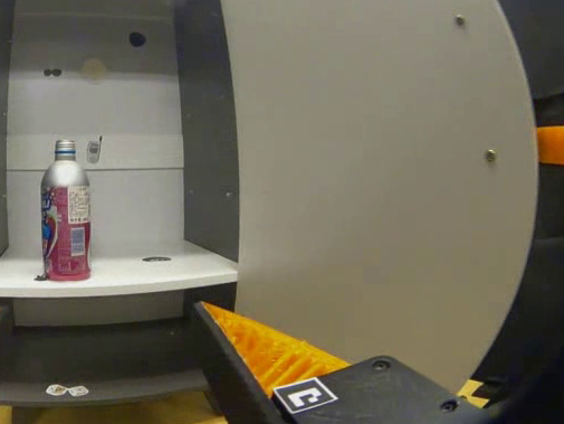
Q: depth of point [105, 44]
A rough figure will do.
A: From where the picture was taken, point [105, 44] is about 58 centimetres away.
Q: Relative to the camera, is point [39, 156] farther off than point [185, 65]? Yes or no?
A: No
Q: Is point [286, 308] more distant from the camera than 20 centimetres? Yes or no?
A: Yes
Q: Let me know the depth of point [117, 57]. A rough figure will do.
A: The distance between the camera and point [117, 57] comes out to 59 centimetres.
